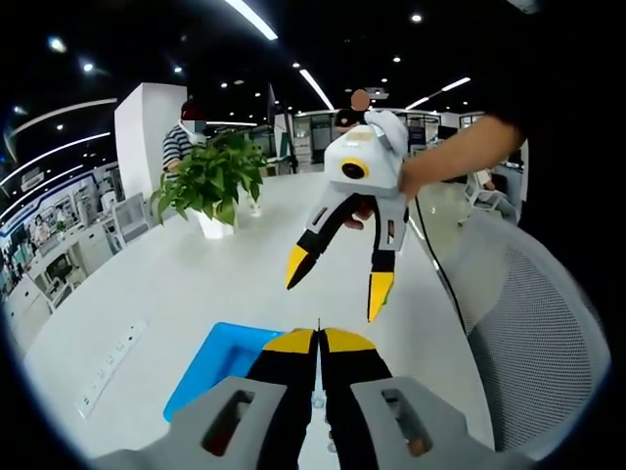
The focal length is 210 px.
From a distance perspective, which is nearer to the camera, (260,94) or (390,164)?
(390,164)

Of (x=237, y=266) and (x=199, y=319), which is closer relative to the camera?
(x=199, y=319)

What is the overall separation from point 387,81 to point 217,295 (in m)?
5.440

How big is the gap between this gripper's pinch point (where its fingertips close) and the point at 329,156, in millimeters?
152

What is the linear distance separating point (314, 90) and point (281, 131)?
146.34 inches

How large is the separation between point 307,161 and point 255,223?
5519 millimetres

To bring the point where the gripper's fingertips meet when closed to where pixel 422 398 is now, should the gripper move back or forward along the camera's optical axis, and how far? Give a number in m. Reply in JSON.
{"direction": "back", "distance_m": 0.072}

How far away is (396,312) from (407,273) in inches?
4.56

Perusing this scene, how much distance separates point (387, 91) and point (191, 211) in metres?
5.563

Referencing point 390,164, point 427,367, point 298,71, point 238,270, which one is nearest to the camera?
point 390,164

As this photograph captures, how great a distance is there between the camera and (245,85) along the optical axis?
3436 mm

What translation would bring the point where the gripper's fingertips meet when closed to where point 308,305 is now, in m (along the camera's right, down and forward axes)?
(-0.019, 0.063, 0.233)

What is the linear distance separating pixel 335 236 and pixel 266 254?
198mm

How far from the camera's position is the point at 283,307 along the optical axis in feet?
1.131

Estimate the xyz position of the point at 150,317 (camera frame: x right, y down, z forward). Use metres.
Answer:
(-0.353, 0.173, 0.304)

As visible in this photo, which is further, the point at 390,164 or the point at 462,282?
the point at 462,282

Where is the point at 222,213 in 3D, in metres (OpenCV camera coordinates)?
(-0.272, -0.062, 0.548)

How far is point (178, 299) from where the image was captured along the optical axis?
0.367 metres

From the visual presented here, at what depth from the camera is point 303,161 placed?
5806mm

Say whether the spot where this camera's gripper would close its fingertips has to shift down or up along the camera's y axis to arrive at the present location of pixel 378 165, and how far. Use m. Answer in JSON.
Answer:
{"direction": "up", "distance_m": 0.121}

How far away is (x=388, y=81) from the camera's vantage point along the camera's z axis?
3.728 meters

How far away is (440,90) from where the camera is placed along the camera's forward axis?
3.597 metres

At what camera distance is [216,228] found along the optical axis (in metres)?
0.630

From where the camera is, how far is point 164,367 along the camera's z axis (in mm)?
209

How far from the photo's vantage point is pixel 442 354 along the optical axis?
214 millimetres

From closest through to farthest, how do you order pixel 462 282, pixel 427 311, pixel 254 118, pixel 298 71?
pixel 427 311
pixel 462 282
pixel 298 71
pixel 254 118

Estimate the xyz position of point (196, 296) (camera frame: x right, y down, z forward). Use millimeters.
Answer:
(-261, 130, 377)
